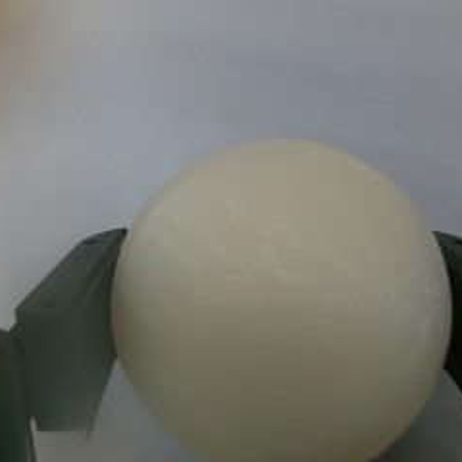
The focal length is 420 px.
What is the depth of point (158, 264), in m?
0.07
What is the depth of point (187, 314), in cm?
6.7
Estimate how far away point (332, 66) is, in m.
0.14
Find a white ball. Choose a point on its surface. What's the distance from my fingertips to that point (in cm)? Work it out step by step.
Where the fingertips would meet: at (265, 255), depth ≈ 11.2 cm
White ball: at (282, 308), depth ≈ 6.5 cm
Forward = object depth - fingertip depth = 6.5 - 11.2 = -4.7 cm
Right of the fingertips ≈ -0.1 cm
Down from the fingertips ≈ 0.6 cm
Straight-line distance = √(forward² + right² + down²) = √((-4.7)² + (-0.1)² + 0.6²) = 4.7 cm
